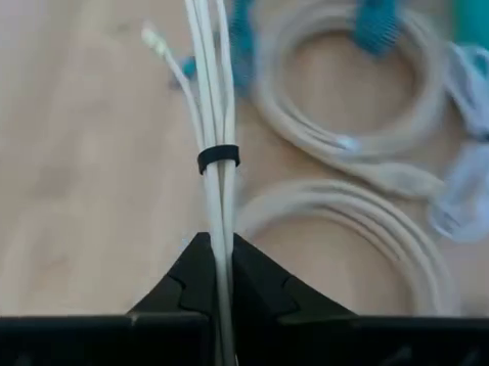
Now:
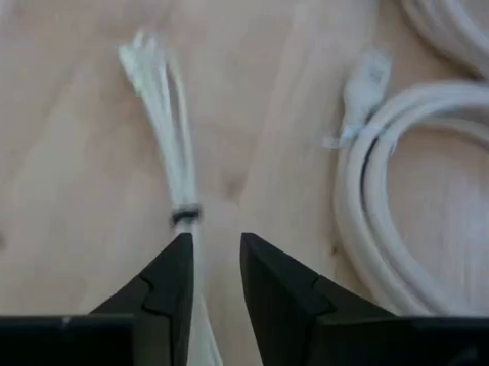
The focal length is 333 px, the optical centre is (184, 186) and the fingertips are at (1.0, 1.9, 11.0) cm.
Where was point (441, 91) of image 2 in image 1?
[292, 189]
